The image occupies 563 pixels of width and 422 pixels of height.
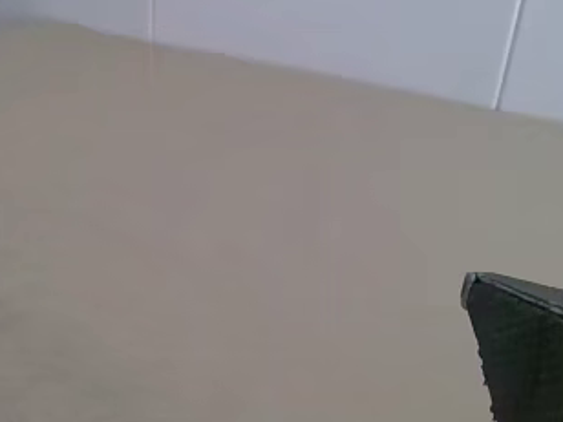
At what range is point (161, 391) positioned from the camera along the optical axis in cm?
25.7

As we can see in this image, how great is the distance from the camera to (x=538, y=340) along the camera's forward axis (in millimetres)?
90

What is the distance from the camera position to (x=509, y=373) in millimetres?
96

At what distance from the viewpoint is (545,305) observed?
0.09 metres

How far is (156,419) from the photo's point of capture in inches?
9.63

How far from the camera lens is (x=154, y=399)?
0.25 meters

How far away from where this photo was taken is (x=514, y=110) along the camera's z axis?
26.46 inches

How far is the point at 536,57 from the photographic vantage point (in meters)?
0.65

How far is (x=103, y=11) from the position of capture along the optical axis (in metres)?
0.87
